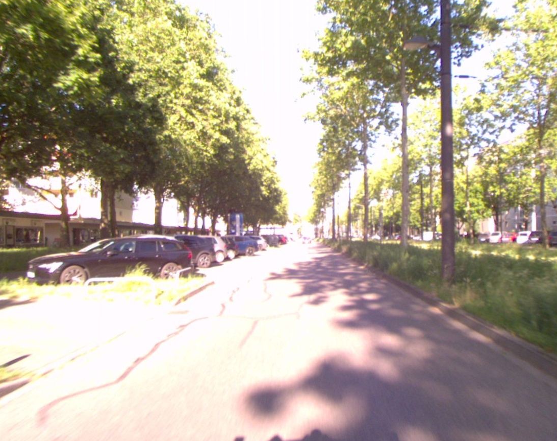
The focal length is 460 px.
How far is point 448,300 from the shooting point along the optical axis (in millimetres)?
9275

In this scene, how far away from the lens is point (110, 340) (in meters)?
7.81

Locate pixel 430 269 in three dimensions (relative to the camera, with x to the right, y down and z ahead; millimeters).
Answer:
(4219, 1327, 12376)

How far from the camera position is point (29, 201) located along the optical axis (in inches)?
2825

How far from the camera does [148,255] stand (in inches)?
568

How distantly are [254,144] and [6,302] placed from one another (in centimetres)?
2958

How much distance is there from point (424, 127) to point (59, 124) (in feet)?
143

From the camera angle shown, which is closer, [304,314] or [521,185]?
[304,314]

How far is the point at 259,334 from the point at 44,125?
1320cm

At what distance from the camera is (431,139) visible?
5504 cm

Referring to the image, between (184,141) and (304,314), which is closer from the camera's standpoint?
(304,314)

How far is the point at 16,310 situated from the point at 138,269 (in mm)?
4276

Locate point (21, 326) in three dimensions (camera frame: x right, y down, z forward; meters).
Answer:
(-4.47, 1.87, 8.48)

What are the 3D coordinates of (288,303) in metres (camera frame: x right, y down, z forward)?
(0.31, 1.99, 11.01)

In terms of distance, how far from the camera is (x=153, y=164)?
2255 centimetres

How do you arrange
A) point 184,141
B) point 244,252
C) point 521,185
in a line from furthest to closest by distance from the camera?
point 521,185 → point 244,252 → point 184,141

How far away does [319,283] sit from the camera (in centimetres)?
1503

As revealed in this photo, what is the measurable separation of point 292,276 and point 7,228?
36337 mm

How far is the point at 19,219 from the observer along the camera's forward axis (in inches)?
1815

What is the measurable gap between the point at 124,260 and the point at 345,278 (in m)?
7.48

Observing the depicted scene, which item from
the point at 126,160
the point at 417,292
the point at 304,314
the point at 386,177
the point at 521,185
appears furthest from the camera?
the point at 386,177

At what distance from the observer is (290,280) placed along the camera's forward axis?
16.5m

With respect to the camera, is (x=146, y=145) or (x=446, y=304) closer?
(x=446, y=304)
